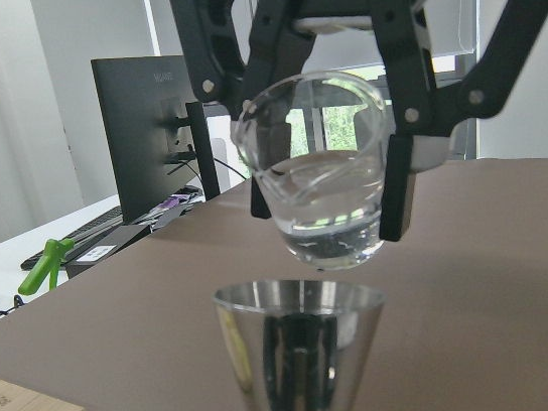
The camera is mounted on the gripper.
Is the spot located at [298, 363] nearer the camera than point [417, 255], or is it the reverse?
The spot located at [298, 363] is the nearer one.
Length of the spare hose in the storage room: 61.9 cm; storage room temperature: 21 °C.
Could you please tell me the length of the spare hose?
61.9 cm
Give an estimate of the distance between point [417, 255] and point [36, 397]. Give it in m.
I get 0.521 meters.
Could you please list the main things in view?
Gripper, clear cup, metal cup, monitor, keyboard, green object, brown surface, windows
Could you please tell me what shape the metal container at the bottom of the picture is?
It is a tapered cylinder with a round opening, wider at the top than at the bottom.
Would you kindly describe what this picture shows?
A black robotic gripper holds a clear cup with some liquid in it above a shiny metal cup, with a brown surface, a monitor and a keyboard behind them.
